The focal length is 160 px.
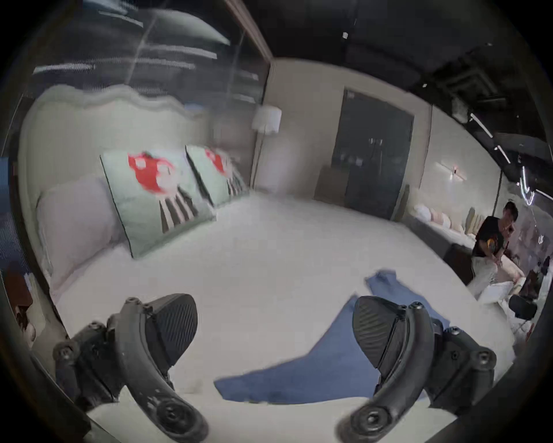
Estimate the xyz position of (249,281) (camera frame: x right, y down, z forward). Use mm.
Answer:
(-73, 163, 415)

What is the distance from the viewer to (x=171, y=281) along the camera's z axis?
1.145ft

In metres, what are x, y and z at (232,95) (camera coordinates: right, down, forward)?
(-0.522, -1.490, 1.520)

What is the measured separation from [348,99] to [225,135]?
2193mm

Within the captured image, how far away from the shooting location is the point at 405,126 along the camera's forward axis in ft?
6.72

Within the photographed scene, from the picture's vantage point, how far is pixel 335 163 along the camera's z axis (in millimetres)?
2616

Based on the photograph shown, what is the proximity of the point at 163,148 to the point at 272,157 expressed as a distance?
7.135 feet

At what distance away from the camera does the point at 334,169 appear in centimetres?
190.5

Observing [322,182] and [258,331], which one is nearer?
[258,331]

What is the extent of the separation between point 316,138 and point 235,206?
2.28m

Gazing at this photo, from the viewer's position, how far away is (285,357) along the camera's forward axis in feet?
0.78

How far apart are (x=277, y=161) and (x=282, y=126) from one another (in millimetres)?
639

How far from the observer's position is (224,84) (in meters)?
1.29

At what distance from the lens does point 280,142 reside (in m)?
2.65

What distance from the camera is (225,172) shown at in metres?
0.98

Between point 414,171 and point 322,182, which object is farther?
point 414,171

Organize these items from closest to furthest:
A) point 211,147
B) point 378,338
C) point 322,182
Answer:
point 378,338 < point 211,147 < point 322,182

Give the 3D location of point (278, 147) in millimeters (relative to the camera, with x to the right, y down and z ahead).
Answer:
(38, -1295, 2688)

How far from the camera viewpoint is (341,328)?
0.30 m

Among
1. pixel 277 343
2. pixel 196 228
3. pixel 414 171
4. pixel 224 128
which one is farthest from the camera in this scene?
pixel 414 171

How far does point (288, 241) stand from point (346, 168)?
8.166 ft

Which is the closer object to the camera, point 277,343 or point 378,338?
point 378,338

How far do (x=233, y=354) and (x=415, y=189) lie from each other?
11.075ft
